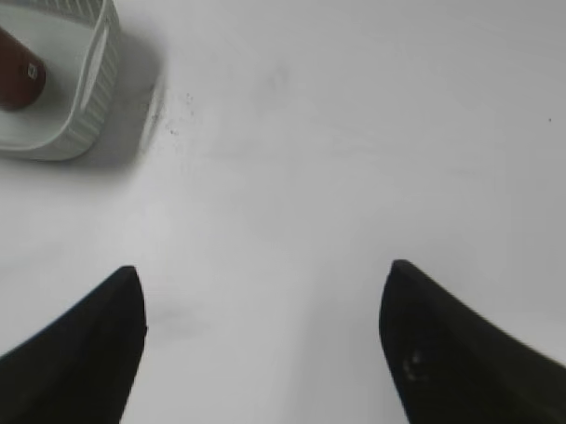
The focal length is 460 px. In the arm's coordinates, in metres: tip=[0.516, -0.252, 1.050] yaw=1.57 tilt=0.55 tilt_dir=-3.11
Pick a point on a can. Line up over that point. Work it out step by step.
Can: pixel (4, 70)
Spot straight below the gripper: (267, 276)
Offset right in the image ~ -0.191 m
Offset up in the image ~ 0.154 m
Image right, in the arm's axes = (cos(yaw), sin(yaw)) = (cos(1.57), sin(1.57)) = (0.001, 1.000)
Image up, in the arm's axes = (-sin(yaw), cos(yaw)) = (-1.000, 0.001)
Move = offset right * image right + offset up * image up = -0.191 * (0.001, 1.000) + 0.154 * (-1.000, 0.001) = (-0.154, -0.191) m
New position = tip + move = (0.516, -0.252) + (-0.154, -0.191) = (0.362, -0.443) m
Distance to move = sqrt((-0.154)**2 + (-0.191)**2) = 0.245 m
Lined up to begin with (within 0.02 m)? 0.245 >= 0.02, so no
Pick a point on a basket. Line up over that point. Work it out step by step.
Basket: pixel (97, 87)
Spot straight below the gripper: (267, 276)
Offset right in the image ~ -0.123 m
Offset up in the image ~ 0.140 m
Image right, in the arm's axes = (cos(yaw), sin(yaw)) = (cos(1.57), sin(1.57)) = (0.001, 1.000)
Image up, in the arm's axes = (-sin(yaw), cos(yaw)) = (-1.000, 0.001)
Move = offset right * image right + offset up * image up = -0.123 * (0.001, 1.000) + 0.140 * (-1.000, 0.001) = (-0.140, -0.123) m
New position = tip + move = (0.516, -0.252) + (-0.140, -0.123) = (0.376, -0.375) m
Distance to move = sqrt((-0.140)**2 + (-0.123)**2) = 0.186 m
Lined up to begin with (within 0.02 m)? 0.186 >= 0.02, so no
